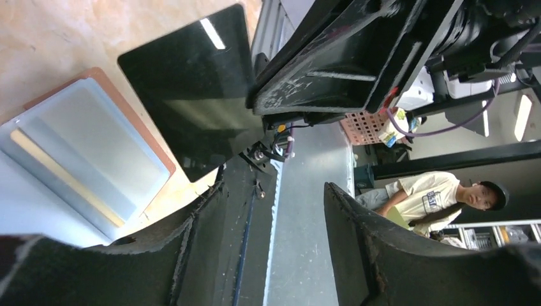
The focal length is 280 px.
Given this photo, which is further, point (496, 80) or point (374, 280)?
point (496, 80)

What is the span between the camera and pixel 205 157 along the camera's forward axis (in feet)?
0.498

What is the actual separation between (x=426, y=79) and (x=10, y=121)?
0.505m

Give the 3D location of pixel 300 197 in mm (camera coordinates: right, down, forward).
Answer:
(45, 79, 494)

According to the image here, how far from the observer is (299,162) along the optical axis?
1.705 ft

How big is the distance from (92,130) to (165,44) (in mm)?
121

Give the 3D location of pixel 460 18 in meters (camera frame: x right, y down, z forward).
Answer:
(0.127, -0.092, 0.187)

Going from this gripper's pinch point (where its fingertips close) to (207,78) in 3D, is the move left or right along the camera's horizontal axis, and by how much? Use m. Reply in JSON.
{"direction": "left", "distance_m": 0.030}

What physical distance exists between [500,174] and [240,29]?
15.119ft

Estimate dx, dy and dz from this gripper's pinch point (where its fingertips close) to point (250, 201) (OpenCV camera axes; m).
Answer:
(-0.032, 0.042, 0.204)

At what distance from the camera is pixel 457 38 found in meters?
0.201

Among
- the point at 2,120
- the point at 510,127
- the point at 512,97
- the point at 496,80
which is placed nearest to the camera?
the point at 2,120

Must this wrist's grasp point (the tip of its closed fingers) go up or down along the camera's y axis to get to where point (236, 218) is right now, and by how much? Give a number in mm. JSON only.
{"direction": "down", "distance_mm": 57}

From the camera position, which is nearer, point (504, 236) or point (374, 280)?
point (374, 280)

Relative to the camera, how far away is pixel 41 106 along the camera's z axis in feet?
0.531

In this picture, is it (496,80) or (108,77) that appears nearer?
(108,77)

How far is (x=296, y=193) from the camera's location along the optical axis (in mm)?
482

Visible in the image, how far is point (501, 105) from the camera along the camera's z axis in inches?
163.81

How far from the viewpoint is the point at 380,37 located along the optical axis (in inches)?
6.26

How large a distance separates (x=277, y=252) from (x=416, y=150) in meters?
4.972

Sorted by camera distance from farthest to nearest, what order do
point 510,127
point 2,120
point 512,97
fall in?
point 512,97
point 510,127
point 2,120

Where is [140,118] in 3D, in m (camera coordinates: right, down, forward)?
(-0.116, -0.030, 0.236)

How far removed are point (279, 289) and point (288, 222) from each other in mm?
98

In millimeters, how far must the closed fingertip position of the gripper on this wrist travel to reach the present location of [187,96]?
65

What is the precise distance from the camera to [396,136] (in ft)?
2.511

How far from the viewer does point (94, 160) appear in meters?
0.183
